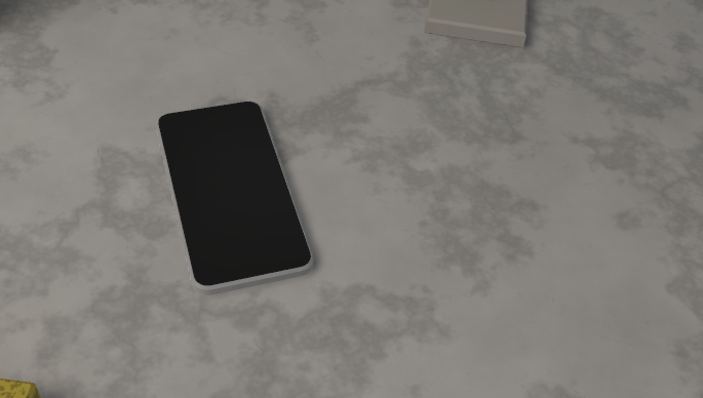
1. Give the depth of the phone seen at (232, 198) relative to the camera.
55.1 cm
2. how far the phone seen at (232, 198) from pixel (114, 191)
7.8 cm
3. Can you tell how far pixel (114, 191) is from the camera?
56.0 cm
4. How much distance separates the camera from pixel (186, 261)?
52.4 cm
